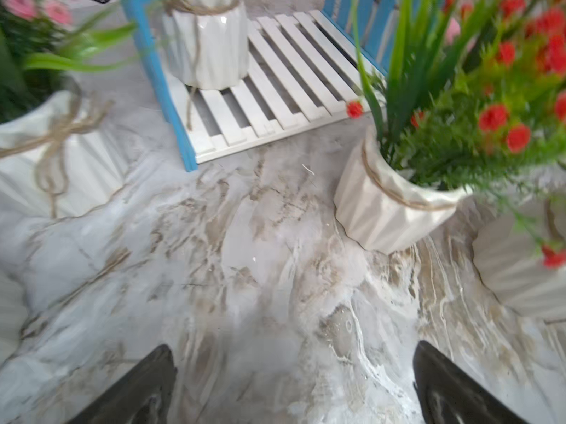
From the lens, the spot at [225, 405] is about 0.151 m away.
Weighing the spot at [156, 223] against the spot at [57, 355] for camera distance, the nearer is the spot at [57, 355].
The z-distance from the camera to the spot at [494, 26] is 0.099 m.
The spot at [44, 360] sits 0.155 m from the camera.
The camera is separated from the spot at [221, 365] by 0.162 m.
